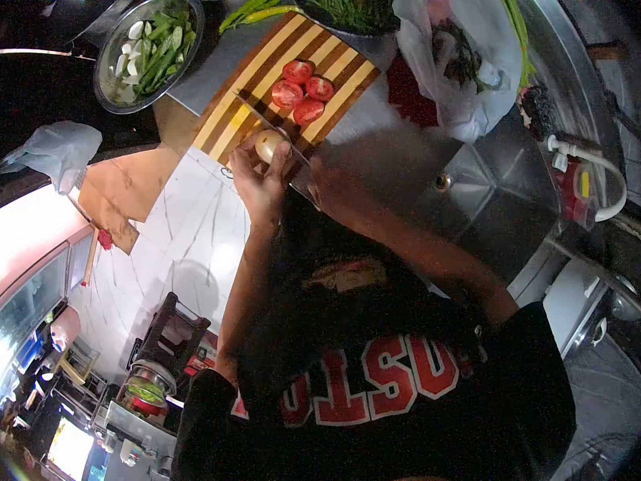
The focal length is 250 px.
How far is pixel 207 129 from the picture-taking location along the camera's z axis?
35.7 cm

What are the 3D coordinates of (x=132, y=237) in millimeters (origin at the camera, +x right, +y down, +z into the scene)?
(-1158, -20, 1189)

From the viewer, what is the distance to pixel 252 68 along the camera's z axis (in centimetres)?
32.4

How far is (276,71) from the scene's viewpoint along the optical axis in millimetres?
328

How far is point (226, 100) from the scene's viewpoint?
0.340 metres

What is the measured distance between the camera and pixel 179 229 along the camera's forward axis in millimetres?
1228

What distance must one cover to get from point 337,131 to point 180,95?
11.59 inches

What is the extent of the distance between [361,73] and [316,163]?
185mm

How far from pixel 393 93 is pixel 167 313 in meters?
1.602

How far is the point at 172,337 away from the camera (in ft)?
4.299

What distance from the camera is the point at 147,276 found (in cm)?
130.3

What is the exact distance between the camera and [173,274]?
1323mm

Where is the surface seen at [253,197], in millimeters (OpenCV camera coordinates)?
(-90, -59, 321)

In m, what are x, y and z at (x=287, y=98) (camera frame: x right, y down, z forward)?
(-0.051, -0.221, 0.334)

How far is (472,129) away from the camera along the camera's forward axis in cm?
33.3
